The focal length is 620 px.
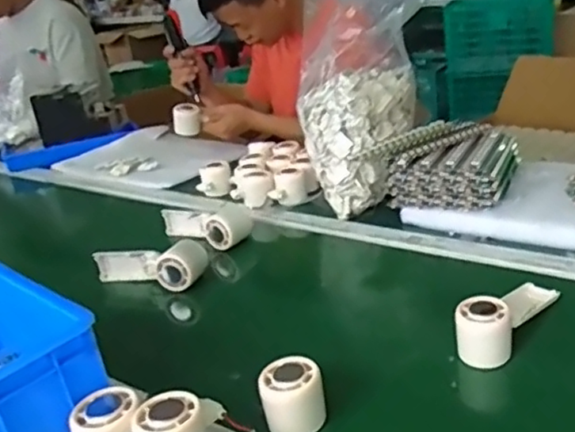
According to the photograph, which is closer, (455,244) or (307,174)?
(455,244)

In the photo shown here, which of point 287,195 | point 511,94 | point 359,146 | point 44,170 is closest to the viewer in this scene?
point 359,146

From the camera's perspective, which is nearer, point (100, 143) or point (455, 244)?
point (455, 244)

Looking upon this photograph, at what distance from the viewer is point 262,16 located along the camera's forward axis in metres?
1.354

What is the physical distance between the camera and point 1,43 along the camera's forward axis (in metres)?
2.128

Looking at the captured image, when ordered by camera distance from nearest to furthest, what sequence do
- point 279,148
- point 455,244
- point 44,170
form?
point 455,244 < point 279,148 < point 44,170

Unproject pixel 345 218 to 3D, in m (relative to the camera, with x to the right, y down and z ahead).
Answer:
(0.096, 0.004, 1.002)

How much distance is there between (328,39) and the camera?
39.85 inches

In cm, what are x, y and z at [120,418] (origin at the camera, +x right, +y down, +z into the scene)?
(-13.5, 16.6, 53.2)

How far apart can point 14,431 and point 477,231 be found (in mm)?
622

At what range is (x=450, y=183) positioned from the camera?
2.933ft

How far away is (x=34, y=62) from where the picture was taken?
2.083 metres

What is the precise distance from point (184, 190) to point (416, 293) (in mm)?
496

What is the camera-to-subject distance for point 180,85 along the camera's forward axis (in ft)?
4.647

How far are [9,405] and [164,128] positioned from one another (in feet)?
3.641

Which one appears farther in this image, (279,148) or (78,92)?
(78,92)

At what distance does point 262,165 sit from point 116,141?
0.535 m

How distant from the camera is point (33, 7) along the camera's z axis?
82.23 inches

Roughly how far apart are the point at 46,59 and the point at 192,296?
58.21 inches

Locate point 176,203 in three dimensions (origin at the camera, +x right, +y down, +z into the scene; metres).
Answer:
(-0.208, -0.025, 1.213)

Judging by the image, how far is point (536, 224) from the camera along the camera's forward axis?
82.1 cm

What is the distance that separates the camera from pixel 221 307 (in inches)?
34.95

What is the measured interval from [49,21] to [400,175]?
170.4 cm
